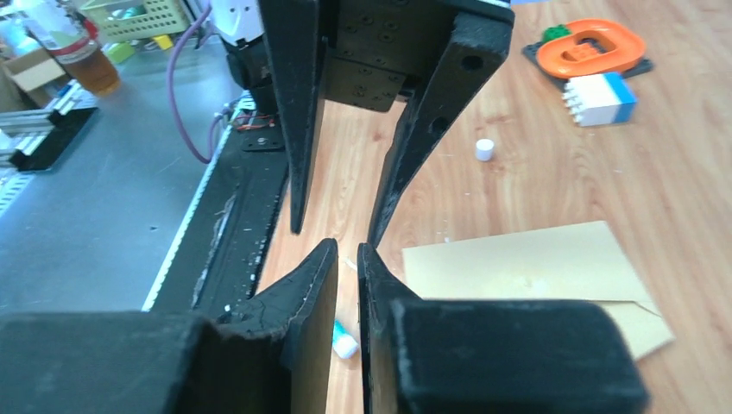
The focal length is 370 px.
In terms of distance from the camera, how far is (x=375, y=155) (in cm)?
51.5

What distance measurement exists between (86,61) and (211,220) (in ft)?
1.614

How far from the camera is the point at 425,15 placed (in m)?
0.131

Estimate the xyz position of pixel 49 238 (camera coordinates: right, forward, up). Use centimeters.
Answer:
(-45.3, 53.1, -4.9)

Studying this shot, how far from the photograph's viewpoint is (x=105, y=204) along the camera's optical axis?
553mm

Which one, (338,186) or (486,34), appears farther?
(338,186)

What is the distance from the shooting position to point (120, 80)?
0.783 meters

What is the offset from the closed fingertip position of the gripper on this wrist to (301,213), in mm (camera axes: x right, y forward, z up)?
(-25, 38, 14)

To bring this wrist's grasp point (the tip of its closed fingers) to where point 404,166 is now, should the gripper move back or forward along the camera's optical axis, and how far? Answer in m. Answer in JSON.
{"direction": "forward", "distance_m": 0.020}

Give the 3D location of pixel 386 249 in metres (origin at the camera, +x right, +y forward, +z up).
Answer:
(0.028, 0.423, -0.051)

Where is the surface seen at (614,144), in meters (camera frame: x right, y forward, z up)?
(0.311, 0.453, 0.075)

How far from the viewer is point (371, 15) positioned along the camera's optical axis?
0.136 metres

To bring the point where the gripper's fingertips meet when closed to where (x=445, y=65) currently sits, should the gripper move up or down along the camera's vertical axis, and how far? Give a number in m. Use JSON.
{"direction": "up", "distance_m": 0.068}

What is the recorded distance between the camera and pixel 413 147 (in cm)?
16.4

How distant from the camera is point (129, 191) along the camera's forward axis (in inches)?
22.03

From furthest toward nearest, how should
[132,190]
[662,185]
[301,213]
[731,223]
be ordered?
1. [132,190]
2. [662,185]
3. [731,223]
4. [301,213]

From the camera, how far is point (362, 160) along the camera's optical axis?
1.692 ft

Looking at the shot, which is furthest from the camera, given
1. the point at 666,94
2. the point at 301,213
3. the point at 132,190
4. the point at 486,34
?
the point at 132,190

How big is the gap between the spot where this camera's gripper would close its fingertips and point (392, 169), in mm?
46

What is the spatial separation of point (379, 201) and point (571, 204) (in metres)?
0.324

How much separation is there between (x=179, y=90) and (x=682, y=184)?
799 millimetres

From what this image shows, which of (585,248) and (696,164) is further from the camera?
(696,164)

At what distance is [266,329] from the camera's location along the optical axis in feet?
0.219

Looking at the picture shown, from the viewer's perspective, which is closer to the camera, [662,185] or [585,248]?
[585,248]

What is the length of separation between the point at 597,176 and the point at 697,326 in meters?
0.179

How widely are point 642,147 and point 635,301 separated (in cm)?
21.0

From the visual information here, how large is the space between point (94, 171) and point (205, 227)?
10.91 inches
